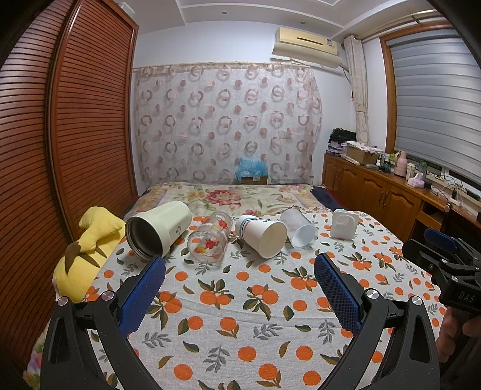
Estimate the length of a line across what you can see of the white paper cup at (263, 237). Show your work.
Physical size ≈ 9.6 cm
Endpoints: (236, 232), (285, 242)
Size in the image = √((285 - 236)² + (242 - 232)²) = 50 px
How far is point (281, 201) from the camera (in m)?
1.289
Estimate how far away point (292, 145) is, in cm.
214.0
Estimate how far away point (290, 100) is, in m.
1.930
